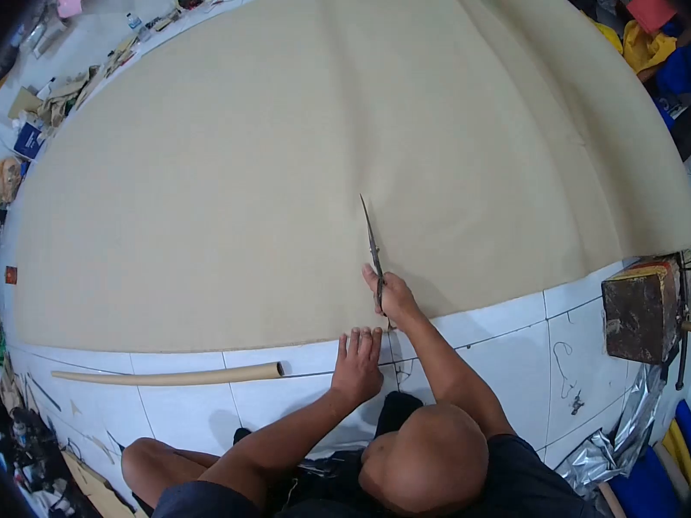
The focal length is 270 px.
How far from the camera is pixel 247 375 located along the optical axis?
0.54 m

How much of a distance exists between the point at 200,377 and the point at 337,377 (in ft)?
1.32

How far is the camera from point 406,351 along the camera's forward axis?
529mm

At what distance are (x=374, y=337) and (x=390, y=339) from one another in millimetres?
60

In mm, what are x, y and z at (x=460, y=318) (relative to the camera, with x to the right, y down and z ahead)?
(248, 128, 524)

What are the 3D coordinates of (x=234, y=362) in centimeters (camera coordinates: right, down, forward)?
(-27.3, 25.0, 57.0)

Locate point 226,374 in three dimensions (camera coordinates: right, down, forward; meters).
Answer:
(-0.293, 0.281, 0.557)

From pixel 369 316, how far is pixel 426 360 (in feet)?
0.55

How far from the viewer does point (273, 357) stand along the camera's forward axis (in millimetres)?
559

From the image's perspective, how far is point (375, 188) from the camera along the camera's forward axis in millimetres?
565

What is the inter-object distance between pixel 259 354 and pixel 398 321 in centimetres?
34.5

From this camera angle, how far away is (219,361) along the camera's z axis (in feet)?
1.85

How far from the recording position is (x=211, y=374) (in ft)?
1.86

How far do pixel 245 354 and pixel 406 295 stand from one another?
1.315ft

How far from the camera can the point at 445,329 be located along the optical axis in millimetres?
527

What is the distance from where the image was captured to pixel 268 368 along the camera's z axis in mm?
524

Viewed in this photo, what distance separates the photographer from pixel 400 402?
518mm
